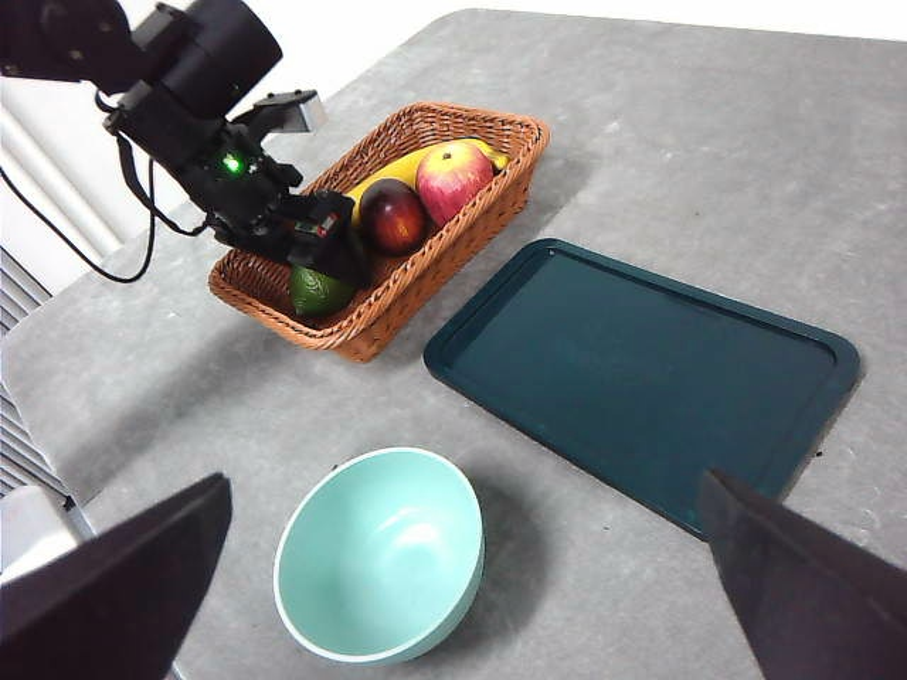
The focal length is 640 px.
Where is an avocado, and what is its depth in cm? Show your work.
Location: (319, 293)
Edge pixels: (289, 287), (342, 307)
Size in the image = √((342 − 289)² + (307 − 287)²) = 57 px
True size ≈ 4.7 cm
Distance from the camera = focal length × true size / size in the image = 640 × 4.7 / 57 = 52.8 cm
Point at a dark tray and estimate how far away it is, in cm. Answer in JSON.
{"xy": [638, 374], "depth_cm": 43.6}
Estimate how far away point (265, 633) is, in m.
0.396
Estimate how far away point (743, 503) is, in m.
0.105
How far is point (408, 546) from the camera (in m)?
0.398
